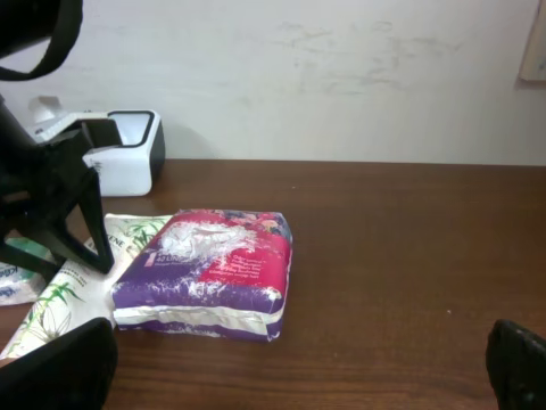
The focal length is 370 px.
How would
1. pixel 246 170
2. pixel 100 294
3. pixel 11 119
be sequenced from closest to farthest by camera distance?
pixel 11 119
pixel 100 294
pixel 246 170

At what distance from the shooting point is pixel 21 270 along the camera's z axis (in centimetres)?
34.4

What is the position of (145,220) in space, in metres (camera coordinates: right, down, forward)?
(-0.132, 0.016, 0.393)

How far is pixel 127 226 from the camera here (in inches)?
14.95

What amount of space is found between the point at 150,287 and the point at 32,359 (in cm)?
22.2

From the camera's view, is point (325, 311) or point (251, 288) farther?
point (325, 311)

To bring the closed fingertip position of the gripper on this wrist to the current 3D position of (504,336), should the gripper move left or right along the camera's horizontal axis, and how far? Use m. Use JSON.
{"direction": "right", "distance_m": 0.049}

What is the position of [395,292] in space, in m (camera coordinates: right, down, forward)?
(0.118, 0.084, 0.348)

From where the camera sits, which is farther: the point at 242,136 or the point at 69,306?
the point at 242,136

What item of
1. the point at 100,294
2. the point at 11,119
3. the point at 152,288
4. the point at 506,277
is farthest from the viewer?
the point at 506,277

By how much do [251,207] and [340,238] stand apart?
0.13 metres

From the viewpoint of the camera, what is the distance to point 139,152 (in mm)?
506

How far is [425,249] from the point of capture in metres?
0.41

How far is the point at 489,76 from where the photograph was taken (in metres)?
0.54

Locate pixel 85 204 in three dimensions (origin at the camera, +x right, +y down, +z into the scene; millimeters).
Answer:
(-140, -1, 286)

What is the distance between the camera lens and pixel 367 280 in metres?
0.36

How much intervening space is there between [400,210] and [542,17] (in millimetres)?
341

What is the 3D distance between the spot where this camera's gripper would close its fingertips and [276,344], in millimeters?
220

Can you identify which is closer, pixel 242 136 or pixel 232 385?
pixel 232 385

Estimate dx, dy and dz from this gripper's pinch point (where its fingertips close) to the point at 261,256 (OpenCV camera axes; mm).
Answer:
(-15, 8, 211)

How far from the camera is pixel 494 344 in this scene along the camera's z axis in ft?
0.29

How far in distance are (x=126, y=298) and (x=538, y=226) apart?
476mm

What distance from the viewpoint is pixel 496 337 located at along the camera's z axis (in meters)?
0.09

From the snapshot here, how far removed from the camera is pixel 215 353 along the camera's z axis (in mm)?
295

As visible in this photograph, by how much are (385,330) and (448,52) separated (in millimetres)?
435

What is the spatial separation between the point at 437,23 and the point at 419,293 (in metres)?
0.40

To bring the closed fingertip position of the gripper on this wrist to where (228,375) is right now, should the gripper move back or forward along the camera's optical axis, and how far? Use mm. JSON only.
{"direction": "forward", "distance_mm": 182}
